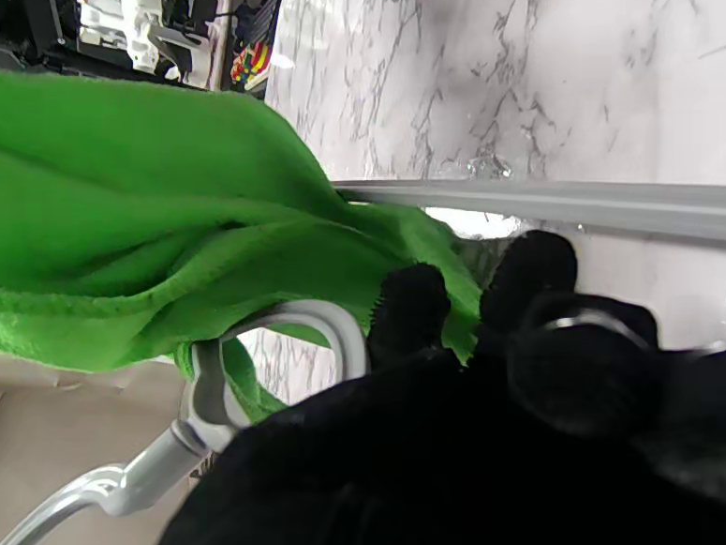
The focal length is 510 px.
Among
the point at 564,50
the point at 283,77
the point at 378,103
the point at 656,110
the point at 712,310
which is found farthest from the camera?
the point at 283,77

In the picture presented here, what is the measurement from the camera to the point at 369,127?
1.400ft

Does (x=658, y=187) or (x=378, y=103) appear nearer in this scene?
(x=658, y=187)

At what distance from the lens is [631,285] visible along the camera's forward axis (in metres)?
0.196

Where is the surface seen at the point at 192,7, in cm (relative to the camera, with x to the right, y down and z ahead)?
(-50.3, -79.0, 162.9)

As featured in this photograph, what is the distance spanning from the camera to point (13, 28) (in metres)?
0.265

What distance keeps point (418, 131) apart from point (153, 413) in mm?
691

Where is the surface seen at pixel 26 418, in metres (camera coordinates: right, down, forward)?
(-0.452, 0.199, 0.738)

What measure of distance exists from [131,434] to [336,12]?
2.116 feet

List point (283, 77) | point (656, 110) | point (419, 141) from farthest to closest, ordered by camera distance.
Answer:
point (283, 77)
point (419, 141)
point (656, 110)

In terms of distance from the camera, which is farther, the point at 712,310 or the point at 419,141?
the point at 419,141

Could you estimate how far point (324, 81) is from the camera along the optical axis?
55.2cm

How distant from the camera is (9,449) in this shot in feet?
2.274

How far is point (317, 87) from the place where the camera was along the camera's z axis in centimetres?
57.0

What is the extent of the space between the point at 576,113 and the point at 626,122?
0.095 ft

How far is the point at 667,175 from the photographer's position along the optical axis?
17.3cm

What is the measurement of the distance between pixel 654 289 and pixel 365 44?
360 mm

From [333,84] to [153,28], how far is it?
4.132ft

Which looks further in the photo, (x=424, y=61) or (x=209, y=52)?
(x=209, y=52)

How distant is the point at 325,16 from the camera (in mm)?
570

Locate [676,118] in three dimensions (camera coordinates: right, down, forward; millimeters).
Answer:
(112, -55, 173)

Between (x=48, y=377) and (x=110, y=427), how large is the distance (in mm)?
124

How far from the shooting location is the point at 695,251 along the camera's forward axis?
0.535 feet
